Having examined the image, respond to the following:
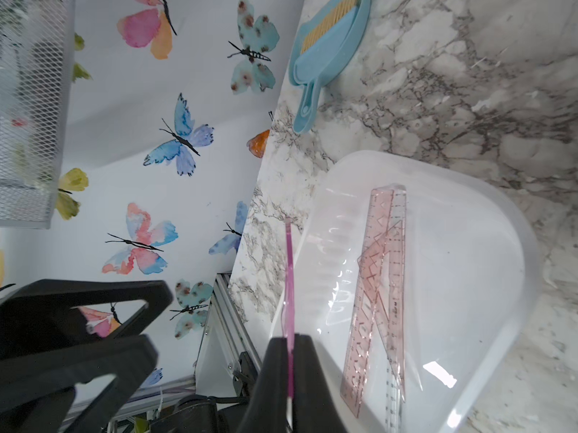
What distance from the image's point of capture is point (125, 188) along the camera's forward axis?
43.6 cm

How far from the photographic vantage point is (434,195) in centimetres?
20.5

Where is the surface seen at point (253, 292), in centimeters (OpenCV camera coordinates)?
(-6.4, 12.9, 44.0)

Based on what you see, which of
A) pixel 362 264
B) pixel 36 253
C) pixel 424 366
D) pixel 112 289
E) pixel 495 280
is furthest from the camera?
pixel 36 253

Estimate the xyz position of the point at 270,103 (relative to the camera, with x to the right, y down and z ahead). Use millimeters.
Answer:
(-40, -224, 511)

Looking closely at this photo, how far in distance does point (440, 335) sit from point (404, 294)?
1.47 inches

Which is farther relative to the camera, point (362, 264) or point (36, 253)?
point (36, 253)

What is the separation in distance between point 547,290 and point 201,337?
65.4 cm

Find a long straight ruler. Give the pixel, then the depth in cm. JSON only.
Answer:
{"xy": [374, 300], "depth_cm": 24.0}

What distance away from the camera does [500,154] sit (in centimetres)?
17.9

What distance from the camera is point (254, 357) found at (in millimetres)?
406

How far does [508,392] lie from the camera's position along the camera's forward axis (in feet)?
0.530

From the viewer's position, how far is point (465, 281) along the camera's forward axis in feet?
0.606

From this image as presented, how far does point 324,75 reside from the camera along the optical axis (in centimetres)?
31.7

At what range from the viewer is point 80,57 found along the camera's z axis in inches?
13.76

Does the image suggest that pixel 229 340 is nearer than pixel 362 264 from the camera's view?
No

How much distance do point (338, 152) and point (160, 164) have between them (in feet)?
1.104

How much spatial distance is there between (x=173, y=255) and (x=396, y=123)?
480 millimetres
